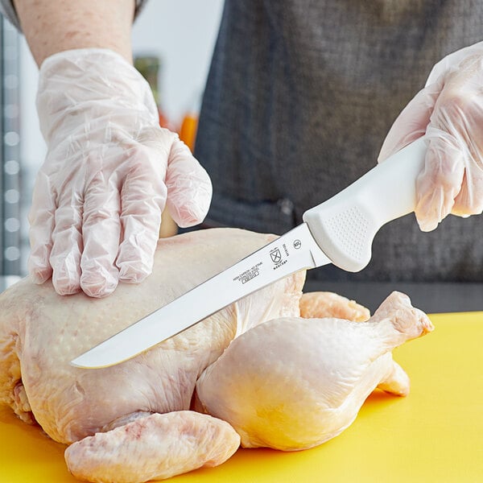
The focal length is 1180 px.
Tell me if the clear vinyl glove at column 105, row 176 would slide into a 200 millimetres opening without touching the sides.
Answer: yes
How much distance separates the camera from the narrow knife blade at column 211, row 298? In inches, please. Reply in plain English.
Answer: In this image, the depth of the narrow knife blade at column 211, row 298 is roughly 27.9 inches.
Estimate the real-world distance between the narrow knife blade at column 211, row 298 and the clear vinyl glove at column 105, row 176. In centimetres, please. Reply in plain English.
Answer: The direct distance between the narrow knife blade at column 211, row 298 and the clear vinyl glove at column 105, row 176 works out to 13.8 centimetres.
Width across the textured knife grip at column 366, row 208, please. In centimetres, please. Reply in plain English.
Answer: The breadth of the textured knife grip at column 366, row 208 is about 3.2 centimetres.
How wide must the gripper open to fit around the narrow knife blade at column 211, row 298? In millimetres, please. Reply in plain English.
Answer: The narrow knife blade at column 211, row 298 measures 19 millimetres across.
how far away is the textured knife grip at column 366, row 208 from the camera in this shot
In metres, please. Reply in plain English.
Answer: The camera sees the textured knife grip at column 366, row 208 at a depth of 0.724 metres.
